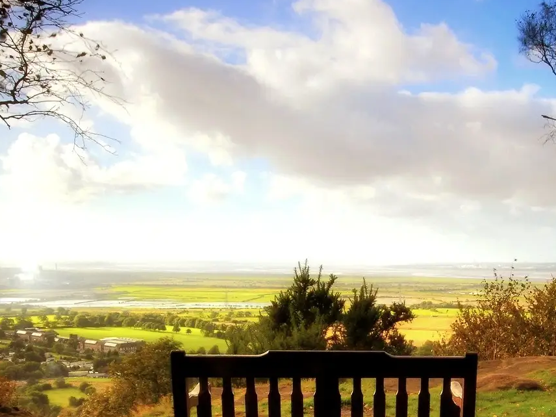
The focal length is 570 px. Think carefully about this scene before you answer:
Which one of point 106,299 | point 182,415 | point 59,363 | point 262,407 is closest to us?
point 182,415

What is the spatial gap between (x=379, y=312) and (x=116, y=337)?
23832mm

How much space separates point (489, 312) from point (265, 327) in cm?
1045

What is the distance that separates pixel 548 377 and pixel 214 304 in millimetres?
43241

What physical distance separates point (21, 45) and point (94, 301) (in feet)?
194

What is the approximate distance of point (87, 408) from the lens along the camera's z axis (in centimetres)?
2211

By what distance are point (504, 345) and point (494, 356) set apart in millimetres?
729

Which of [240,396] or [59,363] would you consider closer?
[240,396]

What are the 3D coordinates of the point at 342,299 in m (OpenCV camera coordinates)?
(2.15, 3.03, 18.14)

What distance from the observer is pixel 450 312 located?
26.2 meters

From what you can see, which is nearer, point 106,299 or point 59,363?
point 59,363

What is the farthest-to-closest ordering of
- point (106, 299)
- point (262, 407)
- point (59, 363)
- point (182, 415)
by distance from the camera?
point (106, 299) → point (59, 363) → point (262, 407) → point (182, 415)

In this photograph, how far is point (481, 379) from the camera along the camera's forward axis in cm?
1173

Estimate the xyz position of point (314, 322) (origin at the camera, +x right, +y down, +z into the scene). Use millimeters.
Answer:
(1165, 3558, 17065)

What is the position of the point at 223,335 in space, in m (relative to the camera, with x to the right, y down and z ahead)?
(-1.85, 4.50, 19.51)

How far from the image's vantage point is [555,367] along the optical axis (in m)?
12.2

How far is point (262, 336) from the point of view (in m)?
17.8

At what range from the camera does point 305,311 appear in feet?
58.1

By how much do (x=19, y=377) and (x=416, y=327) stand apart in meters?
18.9

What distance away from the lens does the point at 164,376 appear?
2324 cm

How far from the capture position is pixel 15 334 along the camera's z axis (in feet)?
111

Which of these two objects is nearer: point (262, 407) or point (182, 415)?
point (182, 415)

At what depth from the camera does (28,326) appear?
39903 millimetres
